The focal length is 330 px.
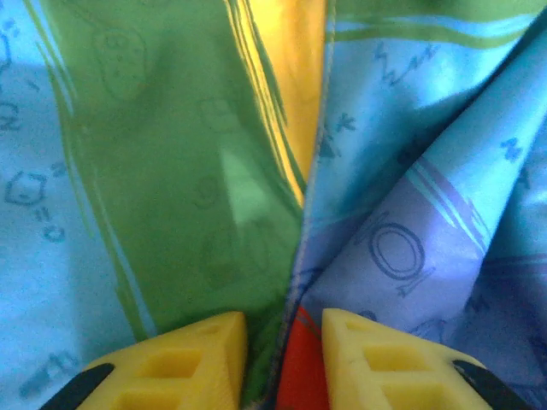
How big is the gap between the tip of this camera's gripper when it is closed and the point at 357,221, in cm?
3.7

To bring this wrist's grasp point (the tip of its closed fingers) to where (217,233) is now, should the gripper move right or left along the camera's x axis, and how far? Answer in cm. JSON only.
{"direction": "left", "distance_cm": 1.7}

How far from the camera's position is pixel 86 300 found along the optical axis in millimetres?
78

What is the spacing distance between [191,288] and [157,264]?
0.011m

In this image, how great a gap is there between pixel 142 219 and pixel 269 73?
1.97 inches

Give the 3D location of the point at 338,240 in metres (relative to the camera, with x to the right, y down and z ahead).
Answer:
(0.018, 0.010, 0.095)

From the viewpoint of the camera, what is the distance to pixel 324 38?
0.087 meters

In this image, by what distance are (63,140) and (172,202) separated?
0.028m

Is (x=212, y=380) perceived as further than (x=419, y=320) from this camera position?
No

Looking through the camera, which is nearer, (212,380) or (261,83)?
(212,380)

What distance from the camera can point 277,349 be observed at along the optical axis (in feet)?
0.308

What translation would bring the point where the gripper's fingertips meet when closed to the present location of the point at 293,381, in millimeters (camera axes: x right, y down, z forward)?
(3, 13, -4)

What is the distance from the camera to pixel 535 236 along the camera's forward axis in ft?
0.295

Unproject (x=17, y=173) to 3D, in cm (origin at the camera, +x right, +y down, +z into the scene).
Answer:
(-5.7, -0.7, 7.3)

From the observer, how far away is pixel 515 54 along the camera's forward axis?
0.285 feet

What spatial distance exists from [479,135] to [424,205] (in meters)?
0.022

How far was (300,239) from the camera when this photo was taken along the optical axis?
93mm

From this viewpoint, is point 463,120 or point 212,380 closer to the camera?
point 212,380

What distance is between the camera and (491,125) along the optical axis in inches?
3.26

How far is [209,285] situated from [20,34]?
72mm

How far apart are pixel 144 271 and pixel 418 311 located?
7.2cm

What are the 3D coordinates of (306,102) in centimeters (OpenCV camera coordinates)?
(0.8, -2.8, 9.0)

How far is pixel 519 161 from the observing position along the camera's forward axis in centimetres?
8.4

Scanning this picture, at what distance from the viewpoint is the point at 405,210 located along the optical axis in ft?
0.283
